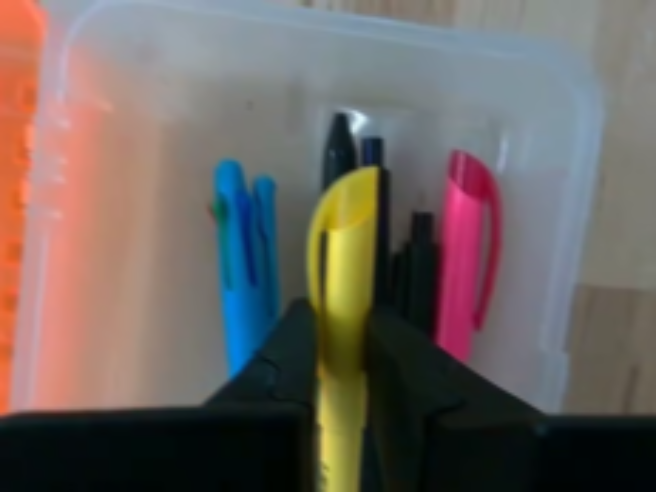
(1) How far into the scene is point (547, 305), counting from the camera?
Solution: 14.2 cm
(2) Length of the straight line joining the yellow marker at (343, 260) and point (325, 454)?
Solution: 4.6 cm
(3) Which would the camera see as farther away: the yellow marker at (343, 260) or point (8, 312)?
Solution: point (8, 312)
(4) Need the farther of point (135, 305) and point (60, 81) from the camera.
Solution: point (135, 305)
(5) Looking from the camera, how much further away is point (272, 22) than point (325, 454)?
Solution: 3.4 cm
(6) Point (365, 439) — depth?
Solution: 10.3 cm
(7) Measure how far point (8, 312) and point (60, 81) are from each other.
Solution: 7.6 cm
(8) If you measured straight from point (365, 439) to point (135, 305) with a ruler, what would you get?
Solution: 8.3 cm
